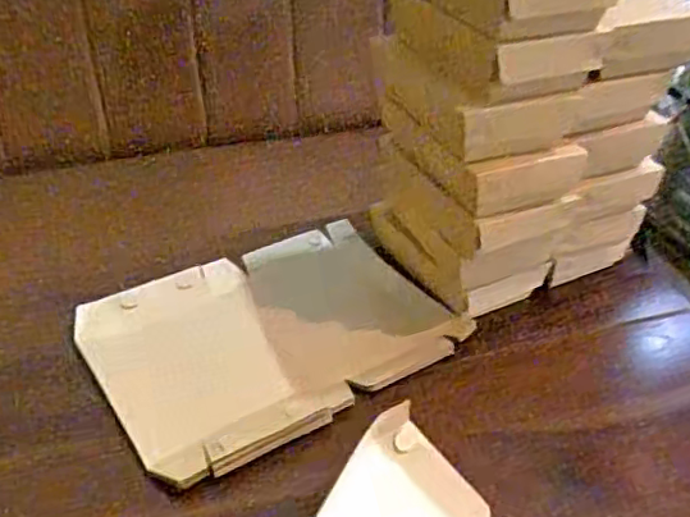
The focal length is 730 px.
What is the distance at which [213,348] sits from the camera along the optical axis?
687mm

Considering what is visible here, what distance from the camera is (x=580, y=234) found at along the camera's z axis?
2.626 feet

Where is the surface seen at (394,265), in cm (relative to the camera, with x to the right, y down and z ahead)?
(5.5, 0.8, 79.8)

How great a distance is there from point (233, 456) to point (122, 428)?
0.108 meters

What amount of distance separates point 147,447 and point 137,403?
0.156 ft

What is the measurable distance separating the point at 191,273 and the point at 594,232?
43.5cm

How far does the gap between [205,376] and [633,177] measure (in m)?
0.456

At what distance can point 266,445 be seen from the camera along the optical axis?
585mm

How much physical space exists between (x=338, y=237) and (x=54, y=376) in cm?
33.0

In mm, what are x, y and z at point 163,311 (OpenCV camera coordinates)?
(-180, 53, 722)

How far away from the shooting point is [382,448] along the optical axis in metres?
0.524

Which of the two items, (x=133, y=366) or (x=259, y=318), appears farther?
(x=259, y=318)

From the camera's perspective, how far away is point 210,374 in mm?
663

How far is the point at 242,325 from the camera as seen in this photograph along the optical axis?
28.04 inches

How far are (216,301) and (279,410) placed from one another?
0.163 metres

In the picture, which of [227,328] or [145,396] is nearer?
[145,396]

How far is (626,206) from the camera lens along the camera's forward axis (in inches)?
29.31

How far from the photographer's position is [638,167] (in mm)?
711

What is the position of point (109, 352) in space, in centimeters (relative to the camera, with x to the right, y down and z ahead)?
(-21.7, 8.7, 67.1)

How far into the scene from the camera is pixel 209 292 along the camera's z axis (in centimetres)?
74.8
